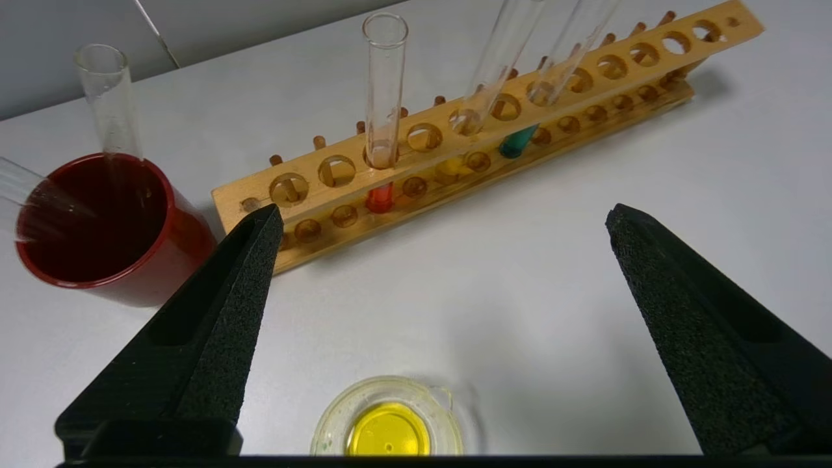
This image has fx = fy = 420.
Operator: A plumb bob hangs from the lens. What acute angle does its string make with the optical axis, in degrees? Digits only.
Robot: 21
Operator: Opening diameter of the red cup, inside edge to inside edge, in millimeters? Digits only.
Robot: 74
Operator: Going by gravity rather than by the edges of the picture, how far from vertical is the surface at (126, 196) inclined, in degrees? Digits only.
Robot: 13
